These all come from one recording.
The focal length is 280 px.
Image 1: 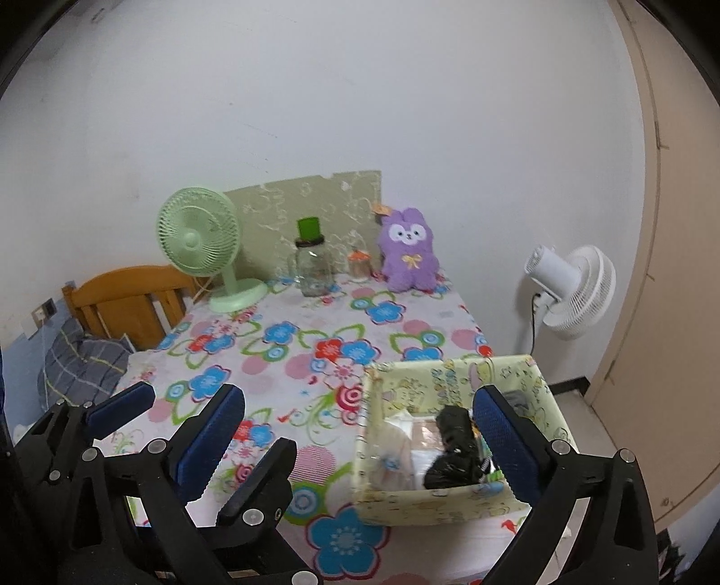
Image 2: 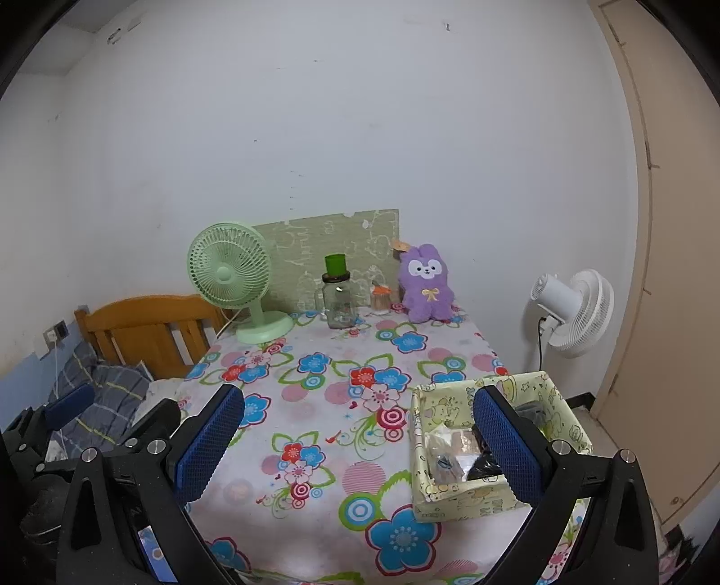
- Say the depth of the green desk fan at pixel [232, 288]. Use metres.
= 0.587
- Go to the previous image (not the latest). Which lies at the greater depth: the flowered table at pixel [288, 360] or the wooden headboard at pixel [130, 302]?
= wooden headboard
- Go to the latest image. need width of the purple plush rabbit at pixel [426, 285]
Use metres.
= 0.124
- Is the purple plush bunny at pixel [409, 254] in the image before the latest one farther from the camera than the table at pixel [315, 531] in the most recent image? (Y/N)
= Y
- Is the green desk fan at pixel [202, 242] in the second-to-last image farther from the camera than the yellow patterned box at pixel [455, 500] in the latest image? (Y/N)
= Y
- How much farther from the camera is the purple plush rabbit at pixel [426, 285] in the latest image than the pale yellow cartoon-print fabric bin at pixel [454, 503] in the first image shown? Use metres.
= 0.528
